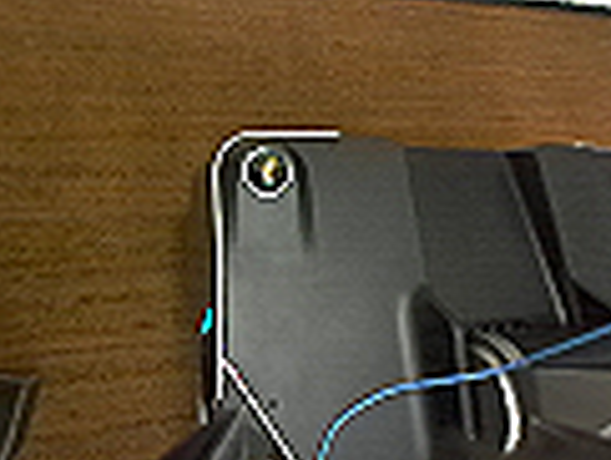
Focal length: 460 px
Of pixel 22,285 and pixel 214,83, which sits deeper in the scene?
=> pixel 214,83
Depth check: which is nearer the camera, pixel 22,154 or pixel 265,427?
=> pixel 265,427
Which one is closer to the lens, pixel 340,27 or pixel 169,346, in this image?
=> pixel 169,346
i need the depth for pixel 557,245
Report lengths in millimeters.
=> 564
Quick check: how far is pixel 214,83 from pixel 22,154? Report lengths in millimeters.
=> 328
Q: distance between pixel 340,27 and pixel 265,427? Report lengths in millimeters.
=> 744
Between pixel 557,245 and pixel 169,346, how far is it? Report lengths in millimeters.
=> 561
